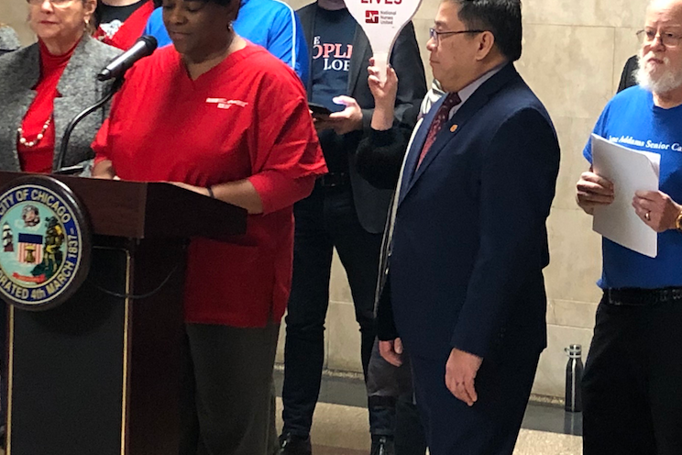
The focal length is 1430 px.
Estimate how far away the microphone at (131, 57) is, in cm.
341.8
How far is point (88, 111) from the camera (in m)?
3.402
